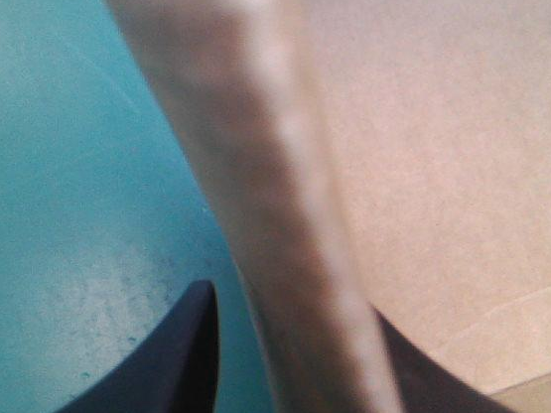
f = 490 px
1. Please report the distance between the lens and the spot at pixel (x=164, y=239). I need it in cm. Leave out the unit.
25.2
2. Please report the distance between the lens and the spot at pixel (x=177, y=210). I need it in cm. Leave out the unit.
25.1
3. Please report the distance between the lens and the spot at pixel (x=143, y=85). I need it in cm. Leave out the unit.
24.6
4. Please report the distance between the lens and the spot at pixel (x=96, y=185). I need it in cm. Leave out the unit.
25.1
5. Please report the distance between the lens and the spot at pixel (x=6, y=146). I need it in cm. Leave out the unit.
25.2
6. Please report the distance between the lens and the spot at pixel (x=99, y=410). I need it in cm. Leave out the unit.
6.8
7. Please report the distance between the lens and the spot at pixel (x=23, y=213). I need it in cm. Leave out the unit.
25.4
